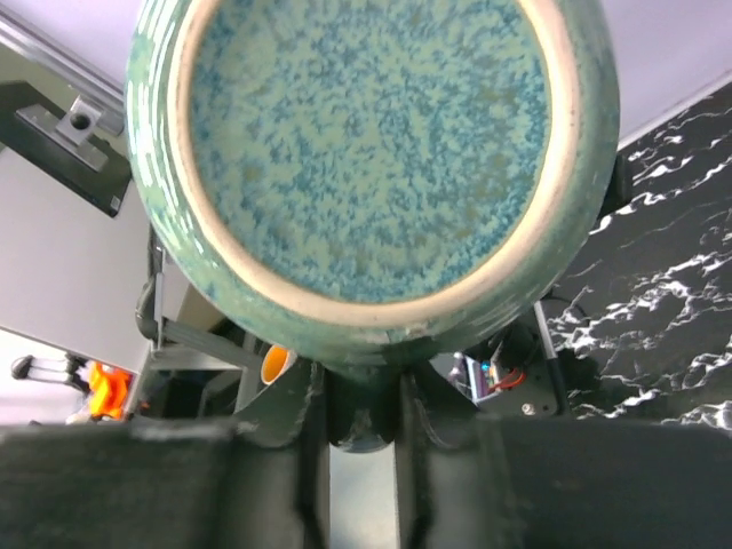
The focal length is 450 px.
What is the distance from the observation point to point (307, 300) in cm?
8.3

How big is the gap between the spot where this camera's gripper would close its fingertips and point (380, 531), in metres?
0.591

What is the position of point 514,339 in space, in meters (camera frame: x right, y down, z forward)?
(0.176, 0.073, 0.548)

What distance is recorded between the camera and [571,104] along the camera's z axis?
0.081 m

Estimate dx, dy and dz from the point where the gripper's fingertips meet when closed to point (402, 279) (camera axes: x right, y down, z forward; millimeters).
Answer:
(8, -19, -66)

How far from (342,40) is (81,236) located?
1730 mm

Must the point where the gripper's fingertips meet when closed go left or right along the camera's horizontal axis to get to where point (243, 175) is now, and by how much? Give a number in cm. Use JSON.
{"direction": "left", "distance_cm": 2.2}

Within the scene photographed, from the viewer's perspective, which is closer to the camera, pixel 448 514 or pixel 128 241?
pixel 448 514

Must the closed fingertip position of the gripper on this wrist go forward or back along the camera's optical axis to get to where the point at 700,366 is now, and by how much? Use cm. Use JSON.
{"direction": "forward", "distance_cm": 29.0}

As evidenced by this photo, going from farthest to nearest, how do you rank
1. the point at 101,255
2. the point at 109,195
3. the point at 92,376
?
1. the point at 92,376
2. the point at 101,255
3. the point at 109,195

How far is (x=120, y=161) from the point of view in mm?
670

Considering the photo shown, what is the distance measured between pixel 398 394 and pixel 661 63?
2.357 ft

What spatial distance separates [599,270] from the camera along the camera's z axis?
56.9 centimetres

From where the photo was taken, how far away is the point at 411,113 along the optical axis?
3.29 inches

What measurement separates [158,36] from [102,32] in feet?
2.106

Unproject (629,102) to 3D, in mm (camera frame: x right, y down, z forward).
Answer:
(376, -257, 644)

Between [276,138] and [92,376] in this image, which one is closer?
[276,138]

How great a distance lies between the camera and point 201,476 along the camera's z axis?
0.031 m

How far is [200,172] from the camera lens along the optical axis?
0.082 meters

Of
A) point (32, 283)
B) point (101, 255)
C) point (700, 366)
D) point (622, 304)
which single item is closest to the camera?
point (700, 366)

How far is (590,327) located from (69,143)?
0.734 m

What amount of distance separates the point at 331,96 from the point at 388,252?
31 millimetres

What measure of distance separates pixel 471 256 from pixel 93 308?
172.0 centimetres

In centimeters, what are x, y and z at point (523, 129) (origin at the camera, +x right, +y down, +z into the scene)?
(2.8, -2.8, 8.3)

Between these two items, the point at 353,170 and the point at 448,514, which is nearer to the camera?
the point at 448,514

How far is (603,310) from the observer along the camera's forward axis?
540 mm

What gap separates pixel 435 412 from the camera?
3.08 inches
